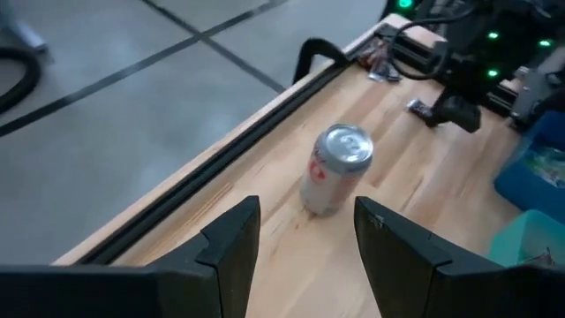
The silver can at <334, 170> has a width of 59 millimeters.
